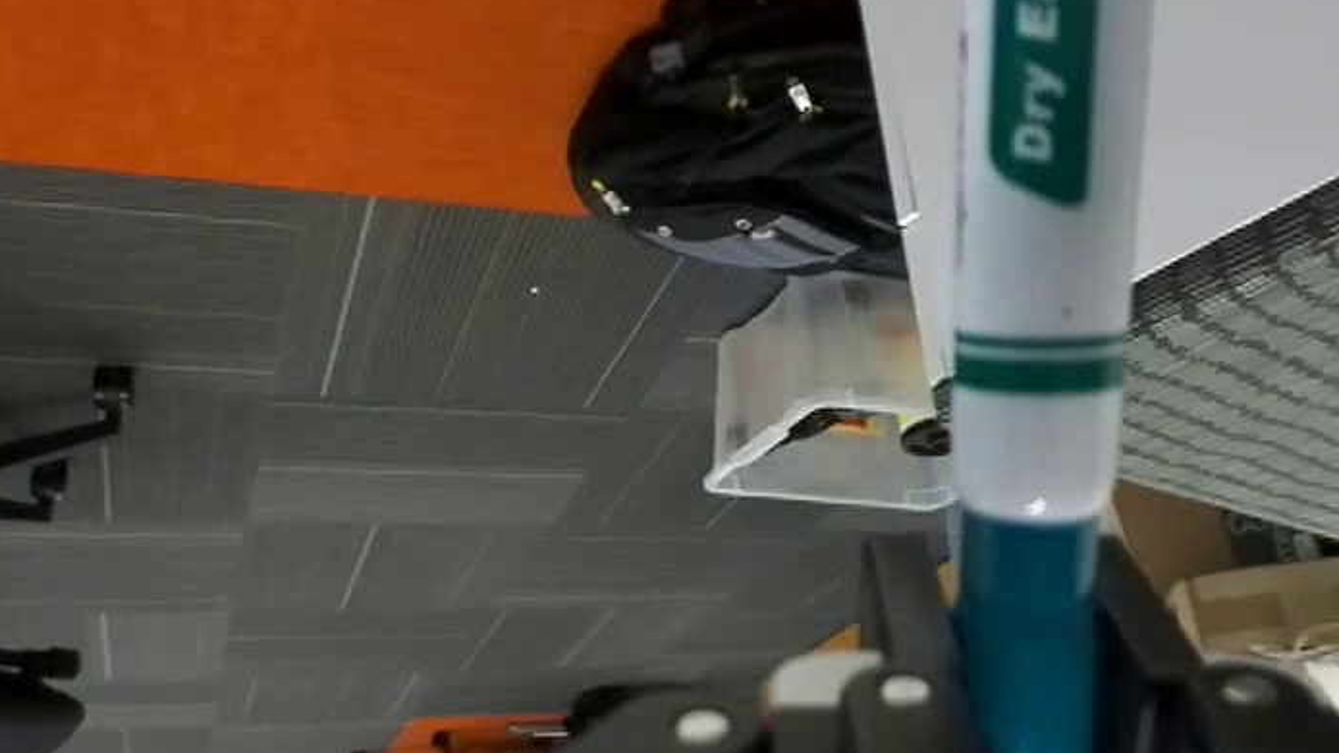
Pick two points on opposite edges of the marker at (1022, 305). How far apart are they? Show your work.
Physical size: about 1.6 cm
Opposite edges: (956, 304), (1129, 309)
Apparent size = sqrt((1129 - 956)^2 + (309 - 304)^2) = 173 px
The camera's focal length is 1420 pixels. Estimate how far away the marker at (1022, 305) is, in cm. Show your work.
Distance = focal length * physical size / apparent size = 1420 * 1.6 / 173 = 13.1 cm
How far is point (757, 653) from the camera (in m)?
4.441
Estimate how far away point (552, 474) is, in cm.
282.2
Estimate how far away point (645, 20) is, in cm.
154.6
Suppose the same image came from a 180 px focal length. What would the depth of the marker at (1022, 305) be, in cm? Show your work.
Distance = focal length * physical size / apparent size = 180 * 1.6 / 173 = 1.7 cm
